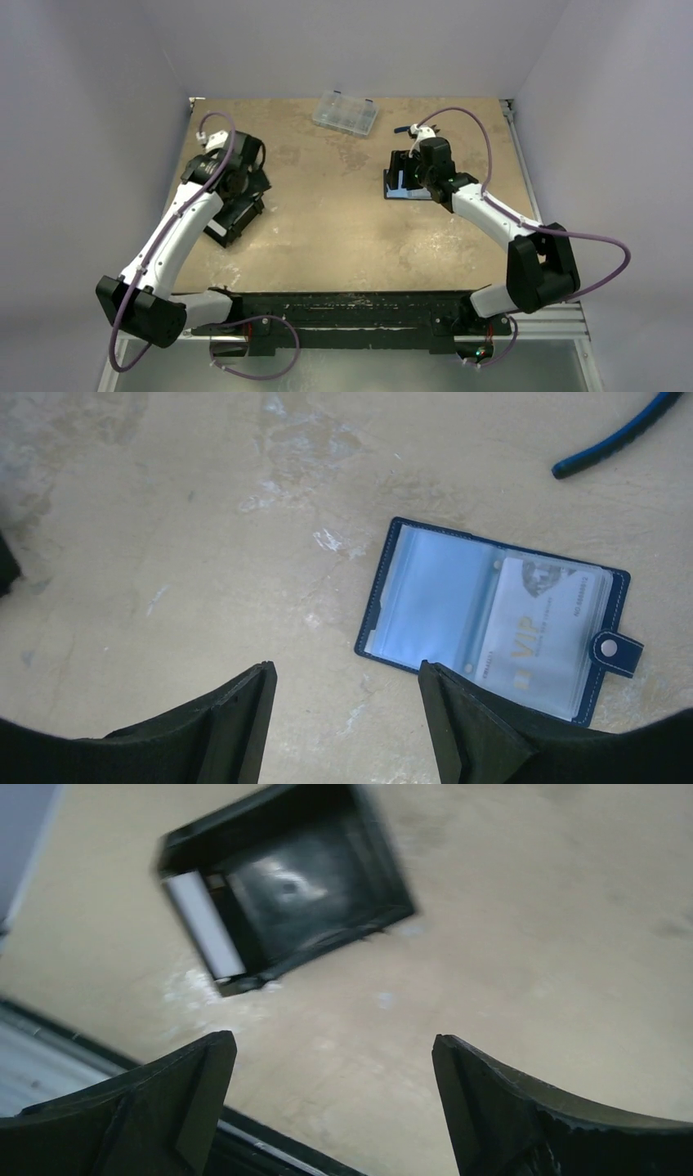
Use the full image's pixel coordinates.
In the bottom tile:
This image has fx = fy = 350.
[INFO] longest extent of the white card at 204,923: 0.085 m.
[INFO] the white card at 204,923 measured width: 0.027 m.
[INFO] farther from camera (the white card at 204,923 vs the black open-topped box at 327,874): The black open-topped box.
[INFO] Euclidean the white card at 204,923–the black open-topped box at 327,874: 0.115 m.
